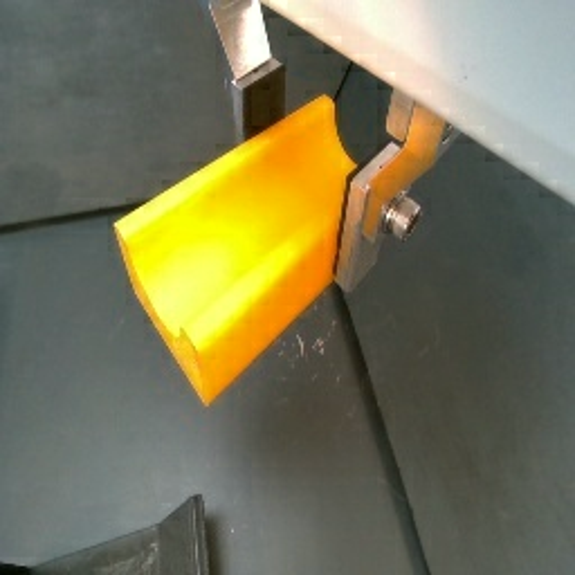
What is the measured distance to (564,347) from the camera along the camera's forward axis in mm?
177

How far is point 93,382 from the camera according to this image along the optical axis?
250mm

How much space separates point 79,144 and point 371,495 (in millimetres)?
309

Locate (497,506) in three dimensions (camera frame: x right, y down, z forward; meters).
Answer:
(0.113, 0.085, 0.182)

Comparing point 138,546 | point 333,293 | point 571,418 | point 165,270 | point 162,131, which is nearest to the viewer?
point 165,270

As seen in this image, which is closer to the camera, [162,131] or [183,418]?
[183,418]

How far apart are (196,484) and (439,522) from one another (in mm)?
146

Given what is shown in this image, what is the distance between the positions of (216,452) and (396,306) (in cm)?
14.3

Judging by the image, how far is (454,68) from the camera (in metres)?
0.065

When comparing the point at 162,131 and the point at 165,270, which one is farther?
the point at 162,131

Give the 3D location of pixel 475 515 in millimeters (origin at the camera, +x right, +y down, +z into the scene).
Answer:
(105, 91, 187)

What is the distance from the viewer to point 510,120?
2.43 inches

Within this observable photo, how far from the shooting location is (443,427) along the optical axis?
20.7cm

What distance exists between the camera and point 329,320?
278mm

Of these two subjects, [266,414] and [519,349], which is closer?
[519,349]

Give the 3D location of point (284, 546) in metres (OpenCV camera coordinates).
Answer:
(0.002, 0.116, 0.209)

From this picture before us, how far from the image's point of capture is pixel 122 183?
311 mm

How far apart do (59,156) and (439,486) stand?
343 mm

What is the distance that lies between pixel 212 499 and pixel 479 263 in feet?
0.650

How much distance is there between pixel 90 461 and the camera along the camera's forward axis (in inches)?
8.94

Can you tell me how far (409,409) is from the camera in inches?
8.75

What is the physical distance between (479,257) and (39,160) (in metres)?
0.344

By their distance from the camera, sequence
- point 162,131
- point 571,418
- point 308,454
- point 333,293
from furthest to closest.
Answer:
point 162,131
point 333,293
point 308,454
point 571,418
